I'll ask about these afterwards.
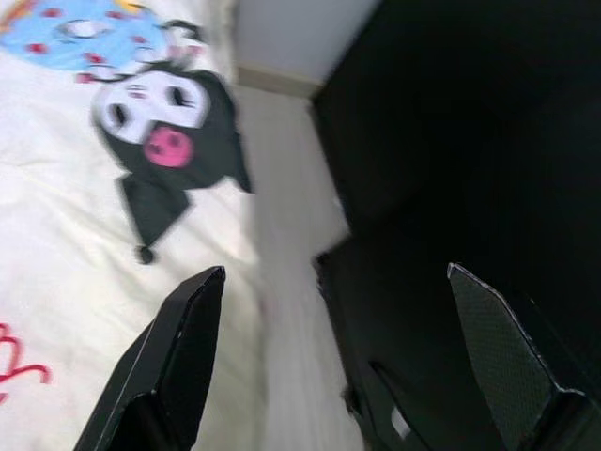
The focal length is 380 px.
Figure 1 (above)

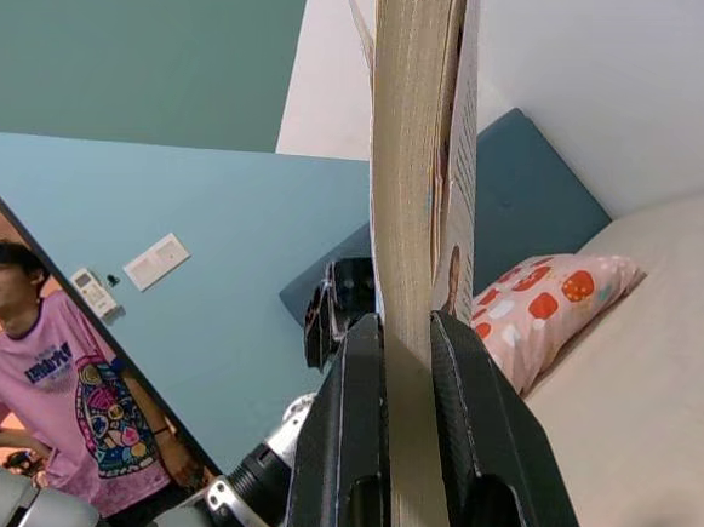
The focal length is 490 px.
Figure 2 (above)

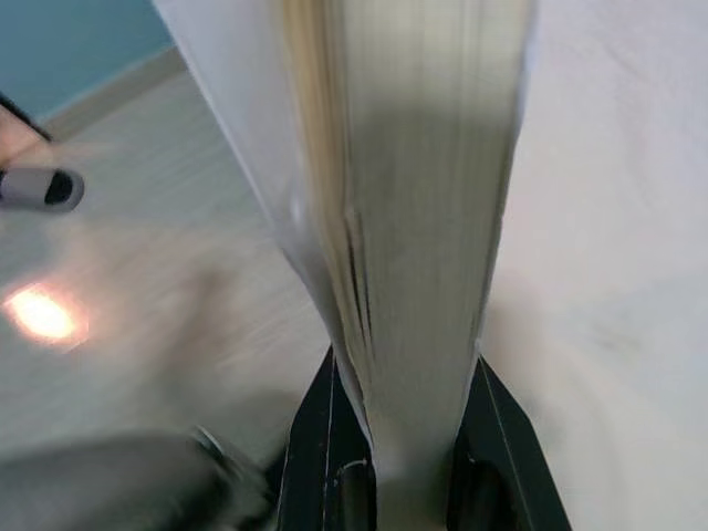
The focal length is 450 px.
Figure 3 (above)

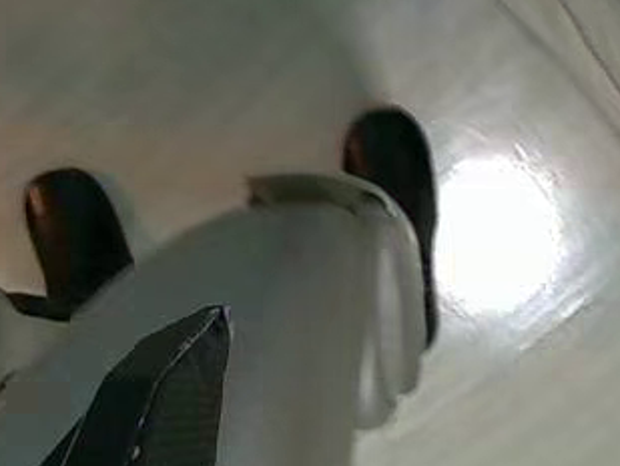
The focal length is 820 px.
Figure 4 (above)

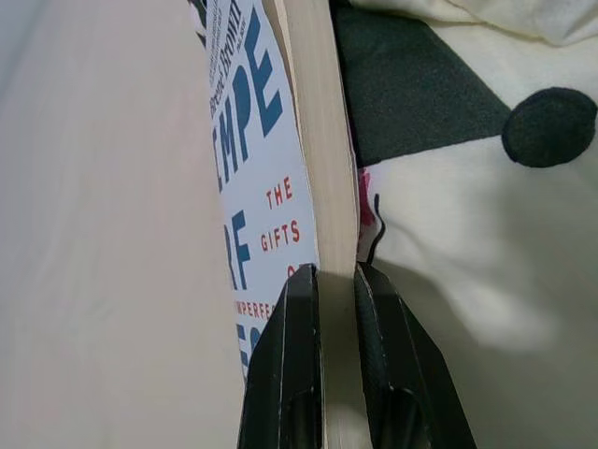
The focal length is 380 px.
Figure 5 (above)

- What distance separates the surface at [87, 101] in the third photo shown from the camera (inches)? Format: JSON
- {"answer_in": 41.9}
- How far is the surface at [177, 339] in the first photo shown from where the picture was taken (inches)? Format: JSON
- {"answer_in": 3.0}
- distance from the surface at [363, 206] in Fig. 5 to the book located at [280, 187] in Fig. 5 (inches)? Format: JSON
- {"answer_in": 1.1}
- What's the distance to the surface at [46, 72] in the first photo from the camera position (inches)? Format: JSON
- {"answer_in": 12.2}
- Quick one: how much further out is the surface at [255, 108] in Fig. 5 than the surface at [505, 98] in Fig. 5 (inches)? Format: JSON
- {"answer_in": 2.0}
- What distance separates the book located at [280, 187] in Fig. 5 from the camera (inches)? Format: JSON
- {"answer_in": 4.9}
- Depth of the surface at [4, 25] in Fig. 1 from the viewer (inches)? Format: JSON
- {"answer_in": 12.6}
